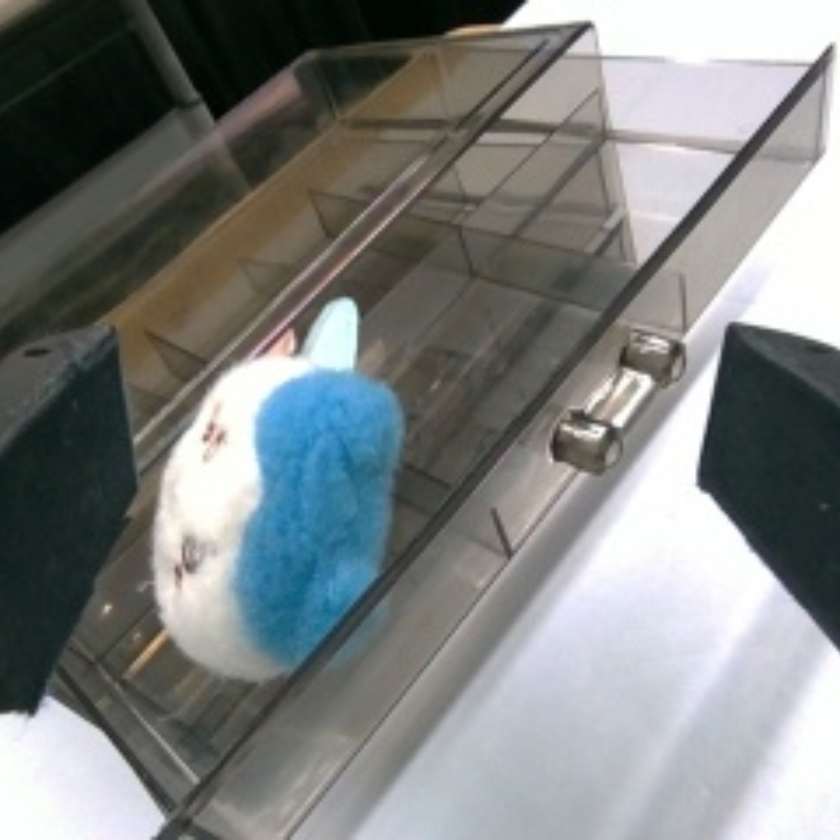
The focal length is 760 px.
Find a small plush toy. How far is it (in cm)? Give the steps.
Pixel: (274, 488)
Edge pixels: (246, 676), (300, 354)
Span in the image = √((300 − 246)² + (676 − 354)²) = 326 px
Physical span ≈ 6.3 cm
Distance = focal length × physical span / span in the image = 760 × 6.3 / 326 = 14.7 cm
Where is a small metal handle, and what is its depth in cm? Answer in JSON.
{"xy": [596, 425], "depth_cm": 14.6}
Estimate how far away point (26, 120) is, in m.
1.509
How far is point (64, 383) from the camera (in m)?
0.086
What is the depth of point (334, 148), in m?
0.301
